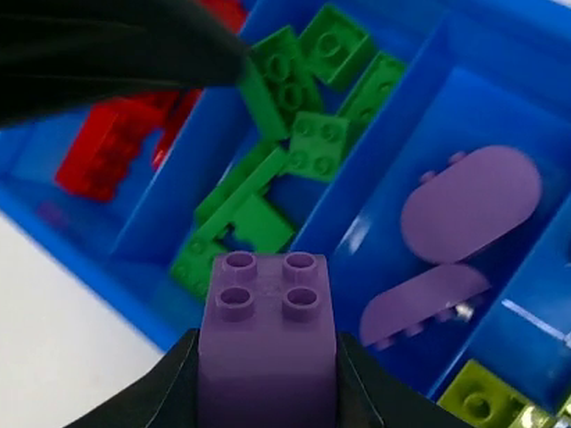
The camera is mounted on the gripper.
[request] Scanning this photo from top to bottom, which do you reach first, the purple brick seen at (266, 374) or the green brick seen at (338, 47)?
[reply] the green brick
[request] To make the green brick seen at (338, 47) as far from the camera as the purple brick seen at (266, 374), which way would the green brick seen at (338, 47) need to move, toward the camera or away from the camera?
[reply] toward the camera
